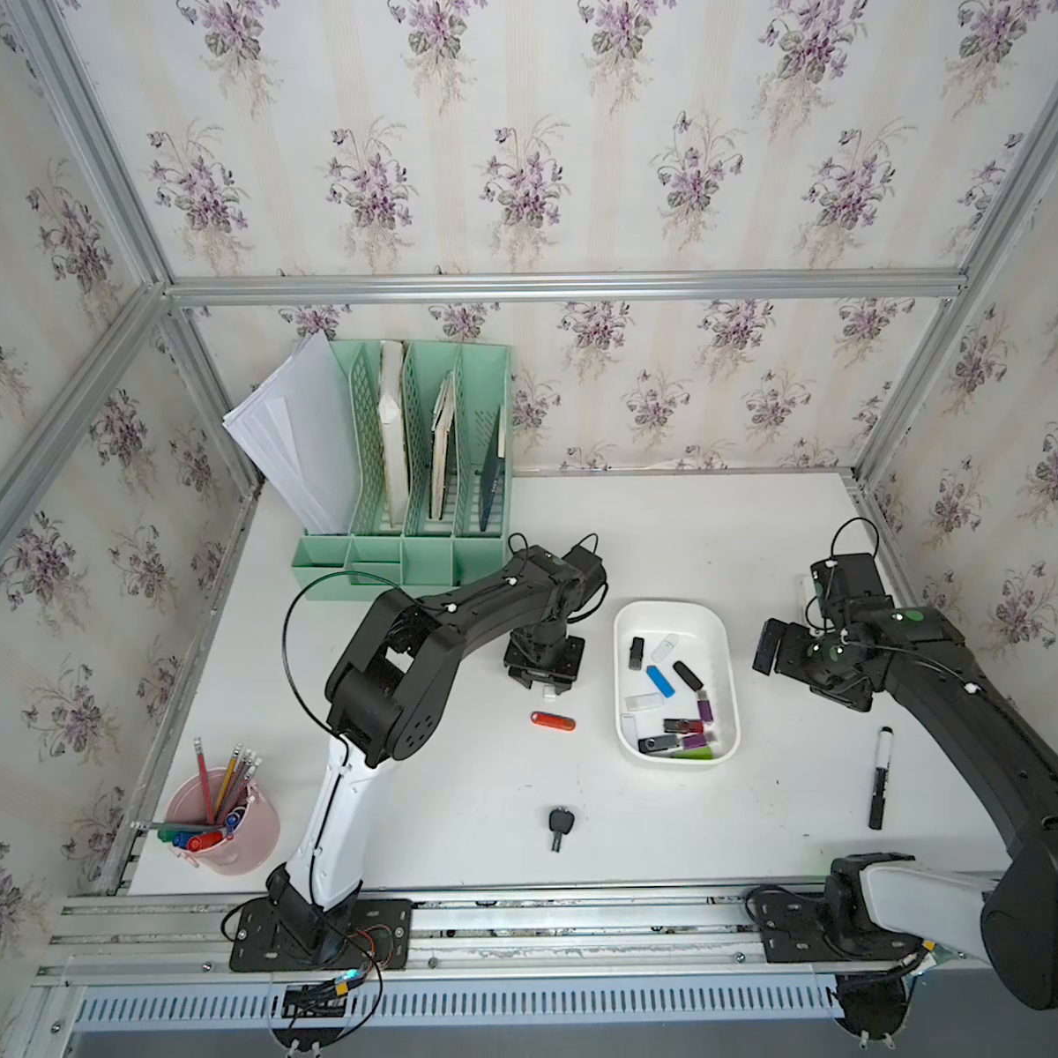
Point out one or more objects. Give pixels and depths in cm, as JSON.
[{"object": "beige notebook in organizer", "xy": [442, 460], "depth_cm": 104.3}, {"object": "pink pen cup", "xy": [189, 810], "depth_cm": 76.7}, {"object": "black car key", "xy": [560, 821], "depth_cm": 80.3}, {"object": "white paper stack", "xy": [297, 425], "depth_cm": 96.5}, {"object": "white book in organizer", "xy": [391, 409], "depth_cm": 94.0}]
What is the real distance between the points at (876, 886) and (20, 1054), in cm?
90.8
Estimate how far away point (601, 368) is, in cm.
111.7
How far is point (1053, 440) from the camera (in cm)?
85.2
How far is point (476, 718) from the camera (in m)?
0.926
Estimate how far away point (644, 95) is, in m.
0.811
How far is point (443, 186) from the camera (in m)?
0.888
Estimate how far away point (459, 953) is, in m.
0.739
